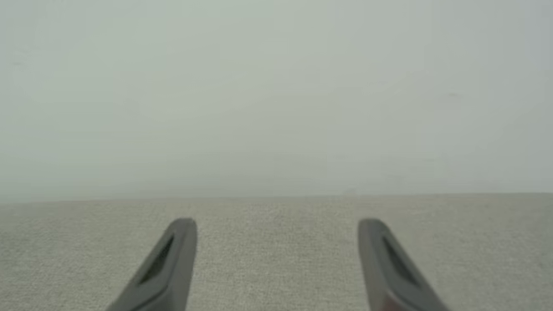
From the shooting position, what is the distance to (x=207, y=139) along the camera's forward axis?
666mm

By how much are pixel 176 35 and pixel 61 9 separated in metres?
0.172

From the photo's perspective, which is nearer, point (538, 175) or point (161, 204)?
point (161, 204)

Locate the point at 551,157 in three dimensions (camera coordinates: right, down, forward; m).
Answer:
(0.419, 0.003, 0.622)

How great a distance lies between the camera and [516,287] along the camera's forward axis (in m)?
0.323

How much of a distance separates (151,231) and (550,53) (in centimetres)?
56.8

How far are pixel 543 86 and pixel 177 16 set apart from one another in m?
0.522

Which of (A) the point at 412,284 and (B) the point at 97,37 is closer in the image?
(A) the point at 412,284

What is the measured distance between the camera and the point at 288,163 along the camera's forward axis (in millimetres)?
670

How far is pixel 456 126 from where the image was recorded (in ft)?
2.031

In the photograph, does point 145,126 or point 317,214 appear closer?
point 317,214

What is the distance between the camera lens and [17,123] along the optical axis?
0.690 metres

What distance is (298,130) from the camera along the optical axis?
0.646 m

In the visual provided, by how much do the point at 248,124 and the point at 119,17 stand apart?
9.39 inches

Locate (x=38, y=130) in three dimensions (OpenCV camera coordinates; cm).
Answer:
(-40.3, -4.2, 69.0)

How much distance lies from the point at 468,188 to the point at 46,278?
1.979ft

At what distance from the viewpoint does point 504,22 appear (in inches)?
22.01

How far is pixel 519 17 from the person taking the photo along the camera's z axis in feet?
1.818

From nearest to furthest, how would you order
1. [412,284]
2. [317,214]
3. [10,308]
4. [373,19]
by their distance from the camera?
[412,284]
[10,308]
[317,214]
[373,19]

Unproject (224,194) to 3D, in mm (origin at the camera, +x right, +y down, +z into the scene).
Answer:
(-91, 67, 706)

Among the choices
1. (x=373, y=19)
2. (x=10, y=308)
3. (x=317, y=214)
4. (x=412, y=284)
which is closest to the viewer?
(x=412, y=284)

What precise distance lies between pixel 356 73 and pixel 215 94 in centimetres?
21.1

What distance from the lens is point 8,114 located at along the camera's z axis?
684 millimetres
